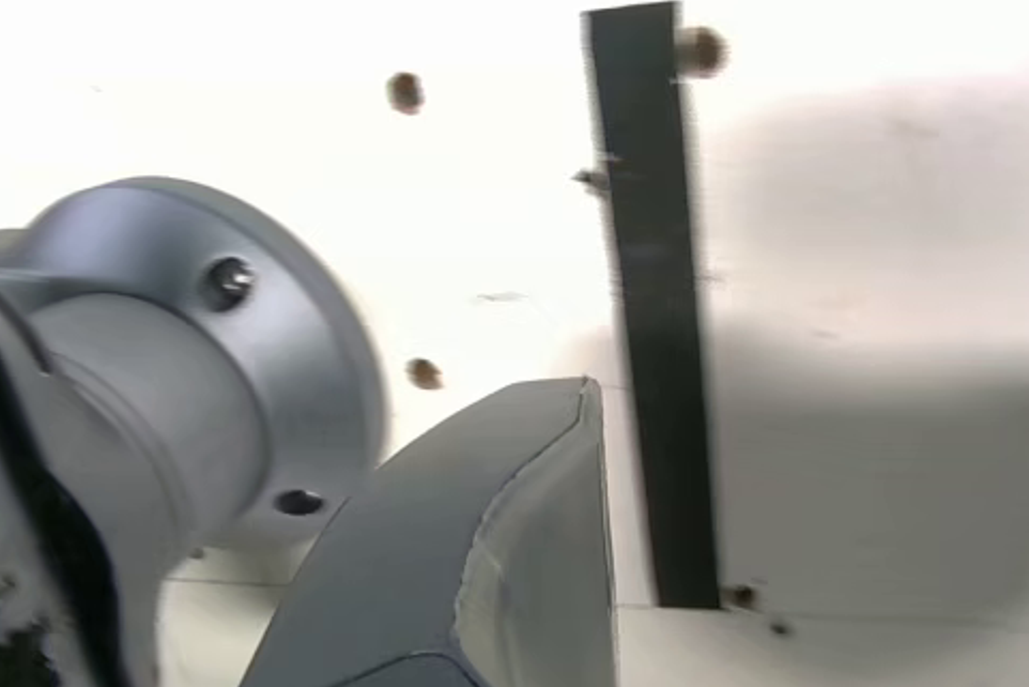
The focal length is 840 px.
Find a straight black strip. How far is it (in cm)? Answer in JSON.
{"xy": [636, 93], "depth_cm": 16.9}
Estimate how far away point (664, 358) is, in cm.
19.7
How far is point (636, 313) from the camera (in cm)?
19.3
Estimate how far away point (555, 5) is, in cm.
16.5
